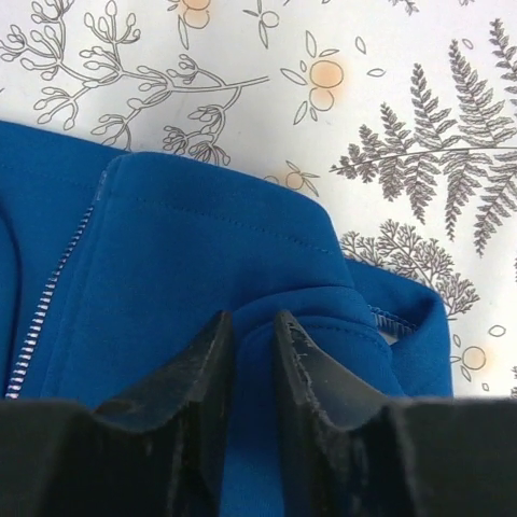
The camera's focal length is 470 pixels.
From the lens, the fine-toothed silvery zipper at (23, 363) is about sixteen centimetres away.
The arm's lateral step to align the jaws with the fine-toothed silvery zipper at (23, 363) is eight centimetres to the left.
